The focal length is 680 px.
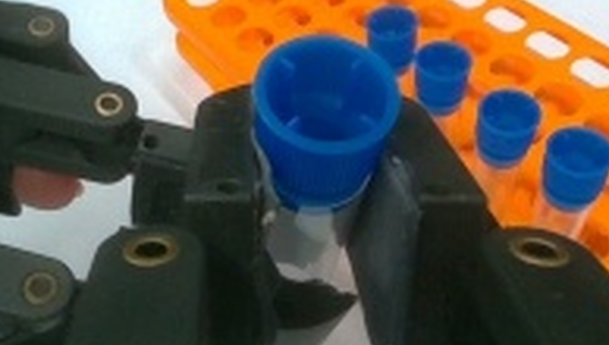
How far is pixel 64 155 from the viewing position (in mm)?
127

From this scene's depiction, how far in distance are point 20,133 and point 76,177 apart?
0.045ft

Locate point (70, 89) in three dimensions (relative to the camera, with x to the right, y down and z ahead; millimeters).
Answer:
(-43, -15, 122)

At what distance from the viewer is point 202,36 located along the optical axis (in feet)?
1.039

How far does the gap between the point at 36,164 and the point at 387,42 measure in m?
0.117

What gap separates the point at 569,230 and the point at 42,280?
0.148 meters

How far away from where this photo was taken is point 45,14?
0.127 m

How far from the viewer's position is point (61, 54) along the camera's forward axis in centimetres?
12.8

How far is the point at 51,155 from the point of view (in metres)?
0.127

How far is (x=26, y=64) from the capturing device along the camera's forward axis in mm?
121

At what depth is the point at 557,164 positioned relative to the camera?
0.177 meters

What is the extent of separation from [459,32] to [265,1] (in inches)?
3.81

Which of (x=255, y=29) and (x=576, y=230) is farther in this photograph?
(x=255, y=29)

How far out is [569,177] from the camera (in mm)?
176

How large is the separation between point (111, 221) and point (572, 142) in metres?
0.207

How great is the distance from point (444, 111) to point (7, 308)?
0.146 metres

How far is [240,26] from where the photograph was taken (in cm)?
31.7

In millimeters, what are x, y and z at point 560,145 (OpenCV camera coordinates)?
(64, -7, 180)

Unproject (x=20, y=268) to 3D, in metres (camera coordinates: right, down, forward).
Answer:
(-0.042, 0.014, 0.098)
